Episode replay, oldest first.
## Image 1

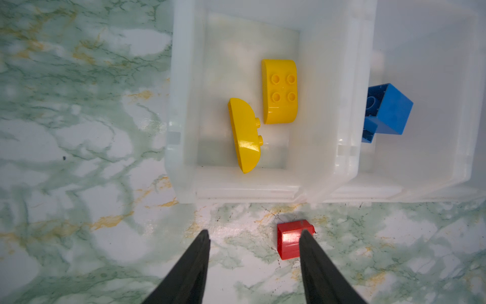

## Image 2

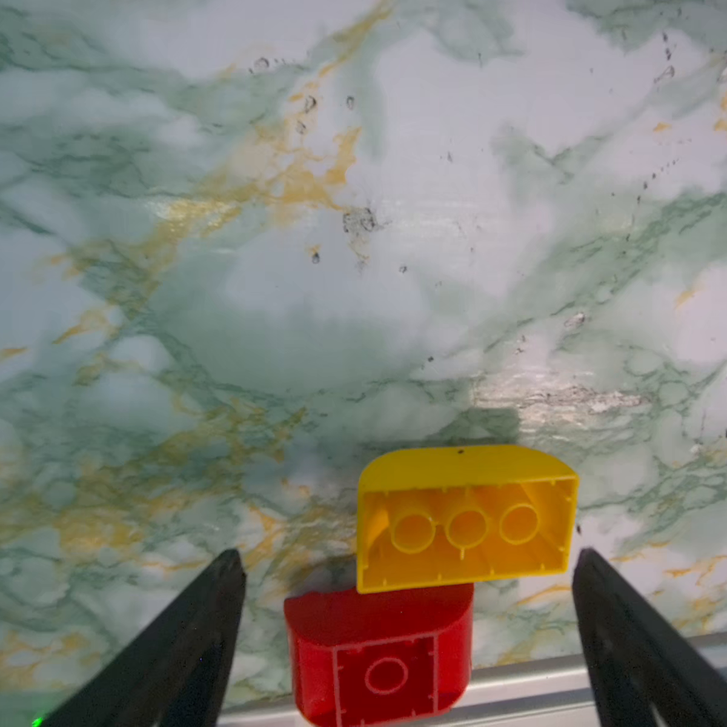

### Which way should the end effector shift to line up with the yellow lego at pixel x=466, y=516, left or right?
Right.

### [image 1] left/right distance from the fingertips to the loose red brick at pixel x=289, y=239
Right: 4.3 centimetres.

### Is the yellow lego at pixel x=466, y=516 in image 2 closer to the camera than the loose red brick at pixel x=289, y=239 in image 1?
Yes.

